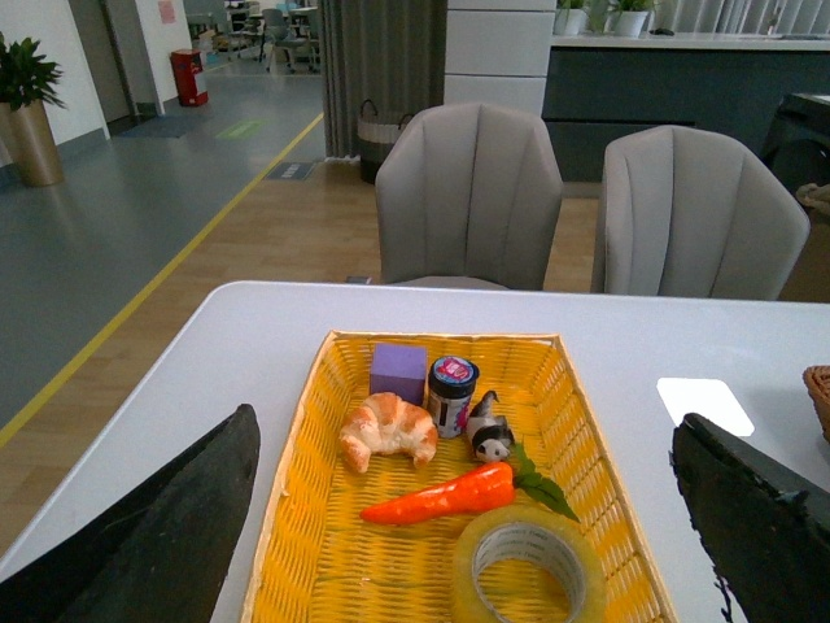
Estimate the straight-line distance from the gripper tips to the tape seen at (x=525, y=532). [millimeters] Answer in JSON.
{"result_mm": 357}
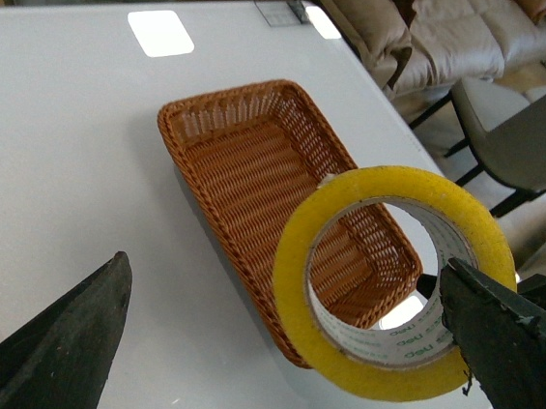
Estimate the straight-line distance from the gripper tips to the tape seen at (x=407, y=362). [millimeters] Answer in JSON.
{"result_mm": 56}
